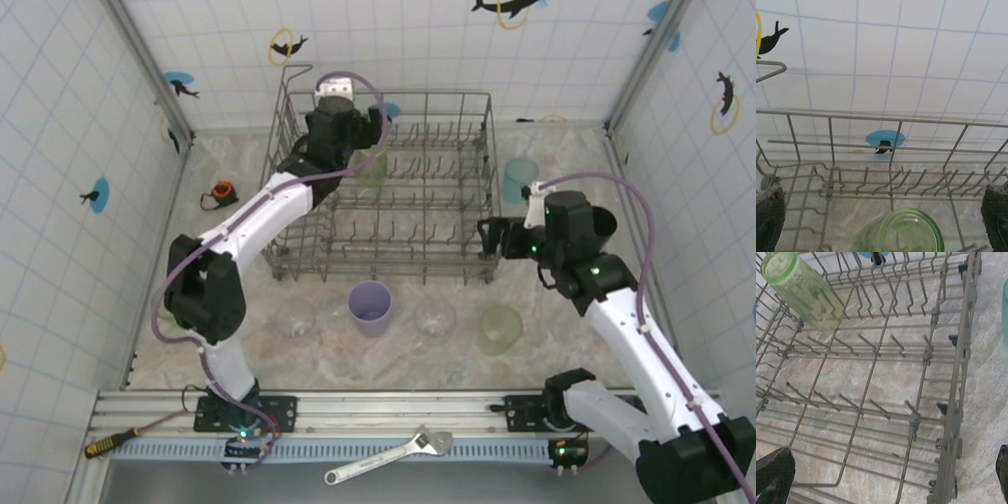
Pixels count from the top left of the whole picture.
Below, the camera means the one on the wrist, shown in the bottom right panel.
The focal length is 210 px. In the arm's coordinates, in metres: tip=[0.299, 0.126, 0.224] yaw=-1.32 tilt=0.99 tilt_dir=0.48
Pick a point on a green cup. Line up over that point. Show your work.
Green cup: at (802, 290)
Where the gripper would land: (947, 481)
Offset right in the image ~ -0.170 m
Offset up in the image ~ 0.261 m
Image right, in the arm's axes = (cos(yaw), sin(yaw)) = (cos(-1.32), sin(-1.32)) = (0.248, -0.969)
Image up, in the arm's axes = (-sin(yaw), cos(yaw)) = (0.969, 0.248)
Move = offset right * image right + offset up * image up = -0.170 * (0.248, -0.969) + 0.261 * (0.969, 0.248) = (0.211, 0.229) m
Goal = tip + move = (0.299, 0.126) + (0.211, 0.229) = (0.510, 0.355) m
Length of the move = sqrt(0.211**2 + 0.229**2) = 0.311 m
Lined up before the move (within 0.02 m)? 0.311 >= 0.02, so no
